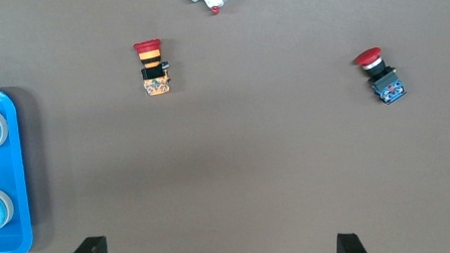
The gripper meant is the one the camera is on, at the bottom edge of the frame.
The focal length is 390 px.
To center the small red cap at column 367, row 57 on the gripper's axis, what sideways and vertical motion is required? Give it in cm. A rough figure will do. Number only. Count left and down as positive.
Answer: (-18, -7)
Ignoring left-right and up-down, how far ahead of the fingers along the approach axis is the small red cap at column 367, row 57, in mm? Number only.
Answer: 395
